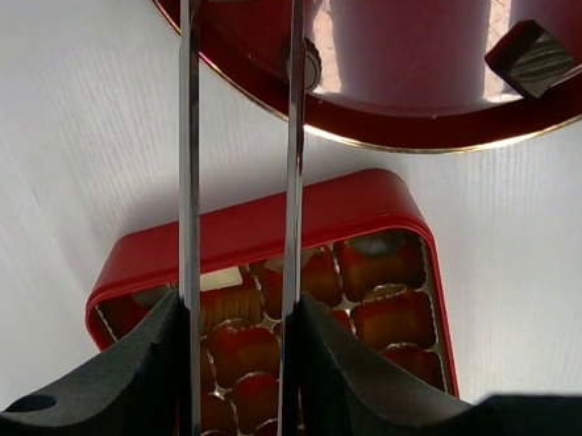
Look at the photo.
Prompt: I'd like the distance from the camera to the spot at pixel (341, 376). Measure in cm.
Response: 8.5 centimetres

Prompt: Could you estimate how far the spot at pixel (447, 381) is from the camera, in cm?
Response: 29.8 centimetres

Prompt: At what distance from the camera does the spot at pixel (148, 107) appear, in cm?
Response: 26.9 centimetres

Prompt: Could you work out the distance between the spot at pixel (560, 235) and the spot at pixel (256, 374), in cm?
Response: 19.8 centimetres

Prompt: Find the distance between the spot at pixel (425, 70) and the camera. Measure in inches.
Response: 10.3 inches

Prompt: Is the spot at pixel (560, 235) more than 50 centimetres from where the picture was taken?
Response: No

